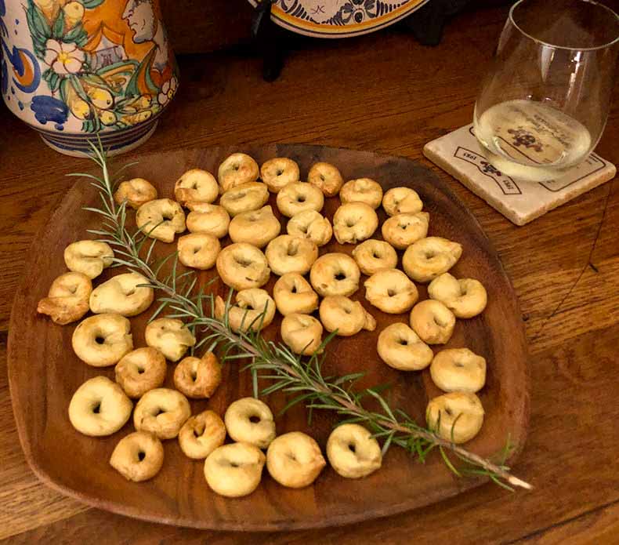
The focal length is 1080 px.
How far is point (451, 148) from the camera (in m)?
0.849
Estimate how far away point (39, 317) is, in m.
0.696
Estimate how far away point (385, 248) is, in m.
0.737
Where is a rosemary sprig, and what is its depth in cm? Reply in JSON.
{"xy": [276, 354], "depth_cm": 67.6}
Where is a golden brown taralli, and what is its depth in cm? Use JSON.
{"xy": [66, 298], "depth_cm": 69.6}
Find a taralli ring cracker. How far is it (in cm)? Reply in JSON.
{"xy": [122, 295], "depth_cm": 69.8}
